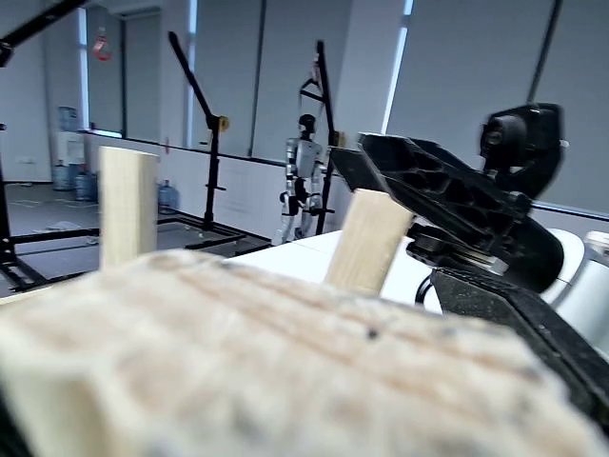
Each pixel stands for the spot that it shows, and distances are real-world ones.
A straight line from the spot at pixel (486, 229) to the spot at pixel (133, 352) would be 5 inches long.
Straight-line distance, the spot at pixel (206, 441) to the spot at pixel (66, 426): 1 inch.
The spot at pixel (34, 316) lies at roughly 3 inches from the camera.
The spot at pixel (133, 352) is at a depth of 3 inches.
In this image, the depth of the spot at pixel (460, 380) is roughly 3 inches.
Of the spot at pixel (66, 426) and the spot at pixel (486, 229), the shallower in depth is the spot at pixel (66, 426).
Going straight from the spot at pixel (460, 380) to the spot at pixel (34, 316) covers 4 inches.
